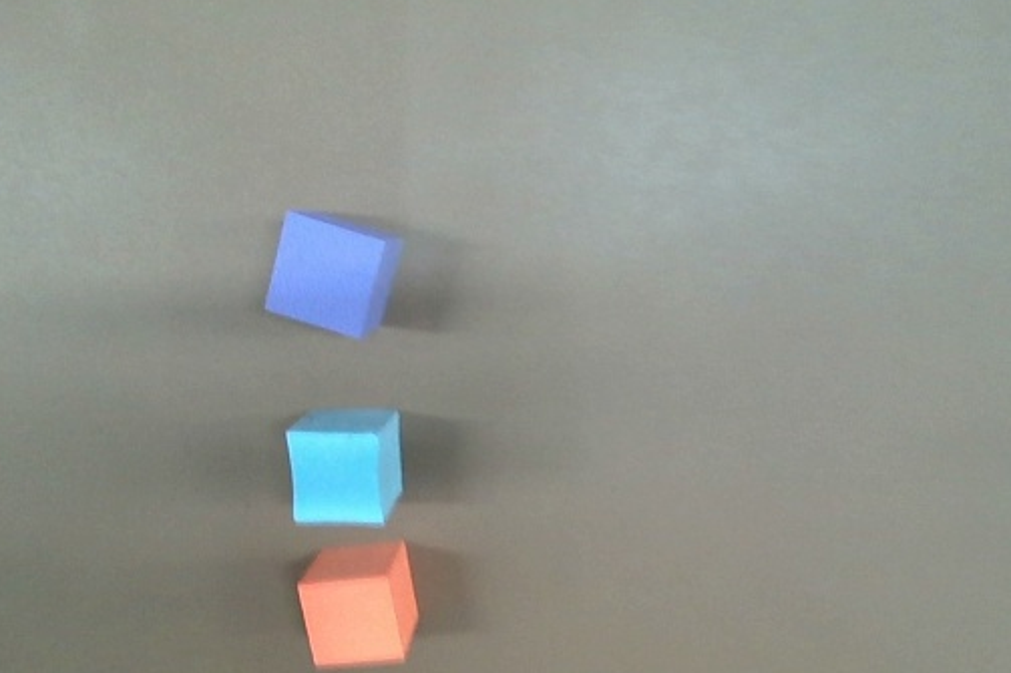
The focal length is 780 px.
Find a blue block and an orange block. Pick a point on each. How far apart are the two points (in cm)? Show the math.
Blue block: at (344, 467), depth ≈ 49.7 cm
Orange block: at (358, 605), depth ≈ 52.0 cm
Offset across the image ≈ 9.4 cm
Depth offset = 52.0 - 49.7 = 2.3 cm
Total distance = √(offset across the image² + depth offset²) = √(9.4² + 2.3²) = 9.7 cm
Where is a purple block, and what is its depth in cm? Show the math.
Pixel: (332, 274)
Opposite edges: (318, 329), (347, 220)
Apparent size = √((347 - 318)² + (329 - 220)²) = 113 px
Physical size ≈ 6.8 cm
Depth = focal length · physical size / apparent size = 780 · 6.8 / 113 = 46.9 cm
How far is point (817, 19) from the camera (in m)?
0.462
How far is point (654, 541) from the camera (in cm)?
56.1
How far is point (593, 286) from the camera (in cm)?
51.6
